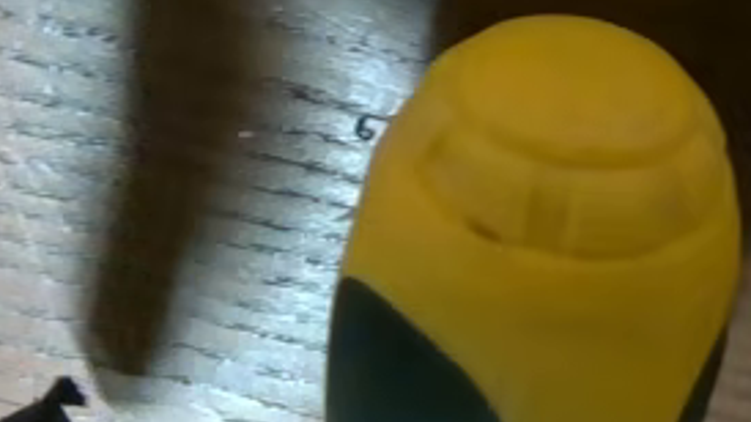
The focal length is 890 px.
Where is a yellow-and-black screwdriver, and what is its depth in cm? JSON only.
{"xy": [541, 258], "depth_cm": 5.2}
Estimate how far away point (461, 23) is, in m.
0.076
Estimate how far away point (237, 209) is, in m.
0.088
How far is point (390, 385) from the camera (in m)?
0.059
